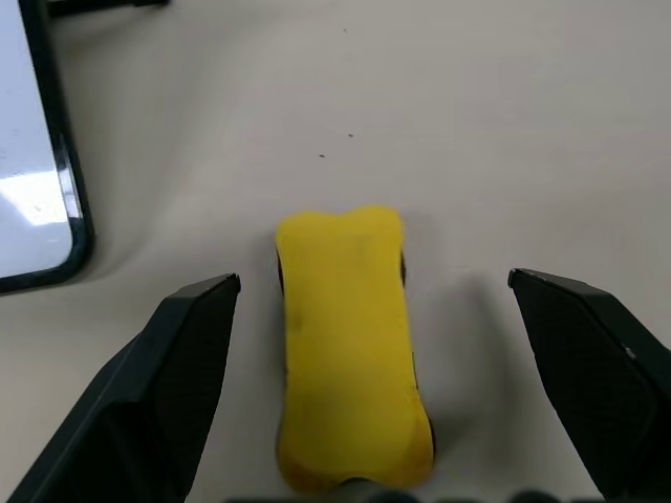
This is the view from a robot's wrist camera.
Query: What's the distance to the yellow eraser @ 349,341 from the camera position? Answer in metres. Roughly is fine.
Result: approx. 0.10 meters
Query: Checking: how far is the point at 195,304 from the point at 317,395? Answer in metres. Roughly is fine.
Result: approx. 0.04 meters
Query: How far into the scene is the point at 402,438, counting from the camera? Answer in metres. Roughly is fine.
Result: approx. 0.09 meters
